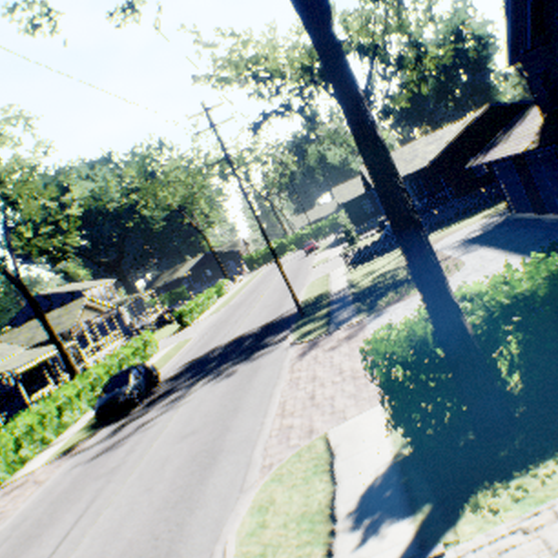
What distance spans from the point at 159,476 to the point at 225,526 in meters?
5.48

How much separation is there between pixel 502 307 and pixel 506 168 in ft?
73.2

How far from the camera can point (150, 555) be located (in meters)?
12.1

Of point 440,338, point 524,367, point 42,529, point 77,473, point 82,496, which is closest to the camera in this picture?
point 440,338

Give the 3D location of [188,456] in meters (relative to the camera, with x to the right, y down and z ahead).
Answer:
(-2.35, 4.89, 17.09)

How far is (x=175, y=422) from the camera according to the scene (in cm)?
2192

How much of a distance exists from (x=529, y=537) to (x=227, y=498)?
24.0 feet

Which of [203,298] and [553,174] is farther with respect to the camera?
[203,298]

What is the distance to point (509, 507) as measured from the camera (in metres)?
7.60

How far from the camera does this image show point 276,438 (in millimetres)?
14855

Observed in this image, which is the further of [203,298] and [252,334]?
[203,298]

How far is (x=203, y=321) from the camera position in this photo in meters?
54.2

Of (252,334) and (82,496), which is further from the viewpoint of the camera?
(252,334)

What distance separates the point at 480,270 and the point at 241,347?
13.9 meters

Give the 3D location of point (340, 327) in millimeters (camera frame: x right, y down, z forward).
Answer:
(2617, 1908, 23634)

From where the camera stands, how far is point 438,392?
32.0 ft

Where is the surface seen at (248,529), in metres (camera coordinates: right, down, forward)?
(-0.44, 4.41, 10.79)

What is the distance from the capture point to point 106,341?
63920mm

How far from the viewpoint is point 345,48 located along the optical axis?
117 ft

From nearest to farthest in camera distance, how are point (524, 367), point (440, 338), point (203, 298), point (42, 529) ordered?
point (440, 338)
point (524, 367)
point (42, 529)
point (203, 298)

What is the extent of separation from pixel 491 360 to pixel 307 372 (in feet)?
33.3

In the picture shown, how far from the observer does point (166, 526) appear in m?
13.1

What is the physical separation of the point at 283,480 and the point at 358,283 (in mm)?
22140
